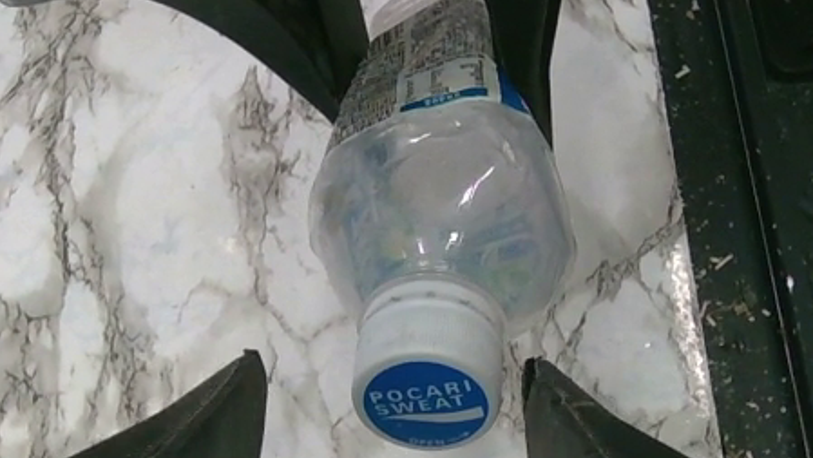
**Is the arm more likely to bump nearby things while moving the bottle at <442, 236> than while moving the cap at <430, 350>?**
Yes

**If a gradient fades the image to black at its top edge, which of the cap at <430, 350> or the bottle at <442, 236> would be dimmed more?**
The bottle

